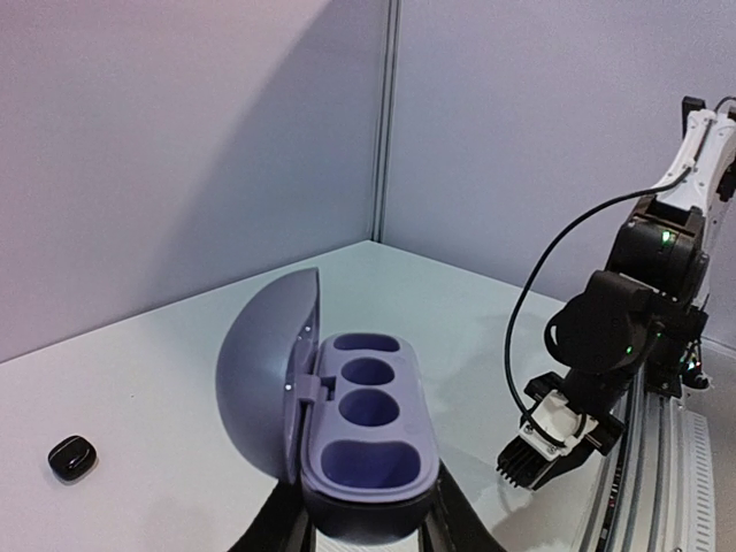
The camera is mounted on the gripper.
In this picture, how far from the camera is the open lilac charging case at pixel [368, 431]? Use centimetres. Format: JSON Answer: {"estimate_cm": 7.2}
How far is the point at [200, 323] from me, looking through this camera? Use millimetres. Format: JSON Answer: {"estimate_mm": 600}
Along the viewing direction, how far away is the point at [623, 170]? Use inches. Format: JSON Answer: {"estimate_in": 27.0}
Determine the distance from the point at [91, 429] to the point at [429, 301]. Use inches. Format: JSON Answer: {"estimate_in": 23.9}
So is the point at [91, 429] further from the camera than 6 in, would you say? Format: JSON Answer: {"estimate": true}
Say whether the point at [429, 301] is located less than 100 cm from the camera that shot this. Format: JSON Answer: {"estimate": true}
